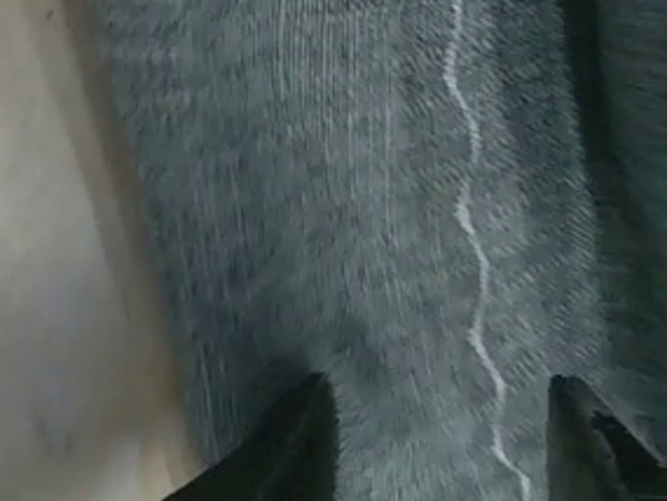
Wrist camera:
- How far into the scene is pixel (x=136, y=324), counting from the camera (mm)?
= 138
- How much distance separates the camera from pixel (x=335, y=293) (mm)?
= 151
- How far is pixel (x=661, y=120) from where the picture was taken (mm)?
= 153
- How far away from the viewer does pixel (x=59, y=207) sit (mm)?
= 128
